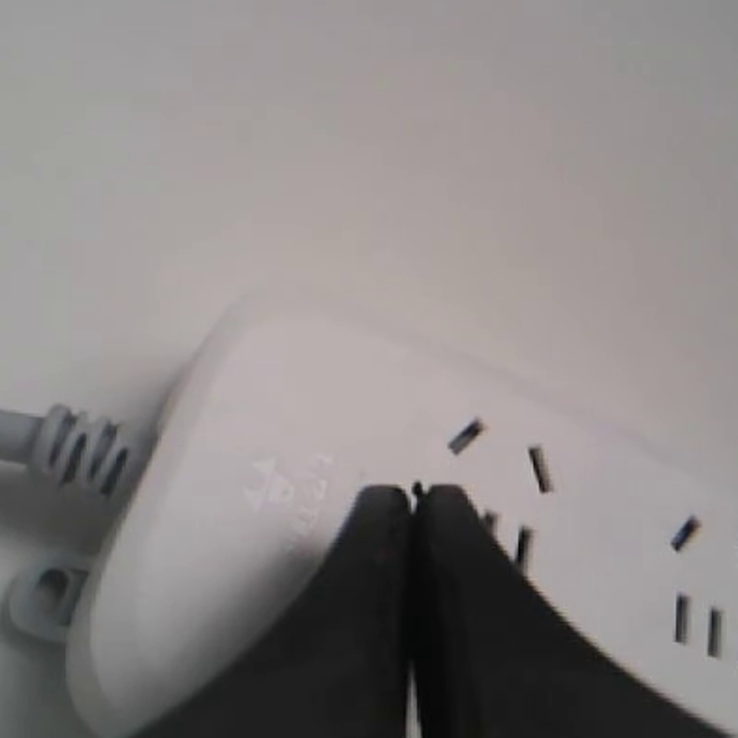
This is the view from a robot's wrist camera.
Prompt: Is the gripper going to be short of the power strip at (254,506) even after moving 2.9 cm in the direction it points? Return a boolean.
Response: False

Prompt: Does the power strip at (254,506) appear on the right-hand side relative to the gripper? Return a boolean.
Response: False

